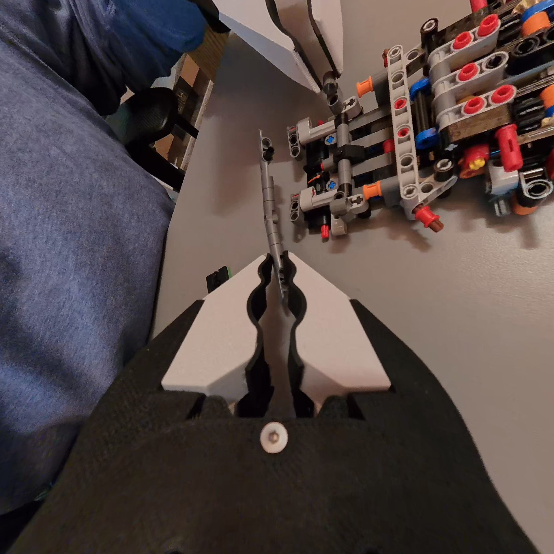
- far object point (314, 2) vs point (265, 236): point (265, 236)
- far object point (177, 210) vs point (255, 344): point (177, 210)
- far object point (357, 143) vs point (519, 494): point (357, 143)
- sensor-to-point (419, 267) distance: 12.1 centimeters
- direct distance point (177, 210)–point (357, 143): 20.5 centimeters
